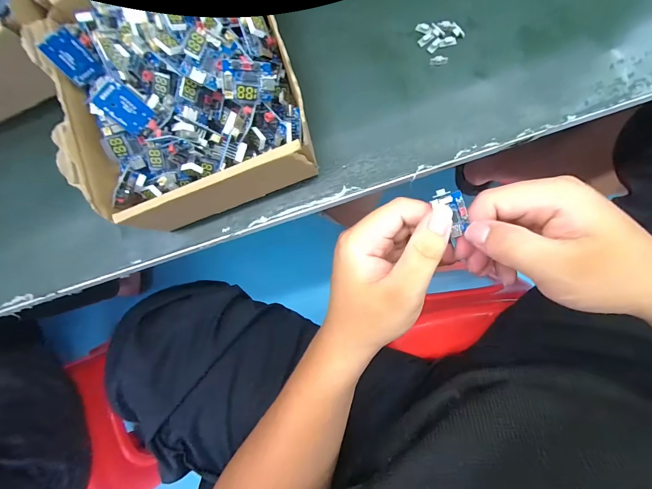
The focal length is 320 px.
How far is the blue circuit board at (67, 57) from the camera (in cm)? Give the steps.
Endpoints: (49, 34), (95, 80)
Real size ≈ 4.2 cm
Size in pixels = √((95 − 49)² + (80 − 34)²) = 65 px
Distance from the camera = focal length × real size ÷ size in pixels = 320 × 4.2 ÷ 65 = 20.7 cm
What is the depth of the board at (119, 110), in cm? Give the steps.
Endpoints: (100, 87), (148, 127)
Real size ≈ 3.9 cm
Size in pixels = √((148 − 100)² + (127 − 87)²) = 62 px
Distance from the camera = focal length × real size ÷ size in pixels = 320 × 3.9 ÷ 62 = 20.1 cm
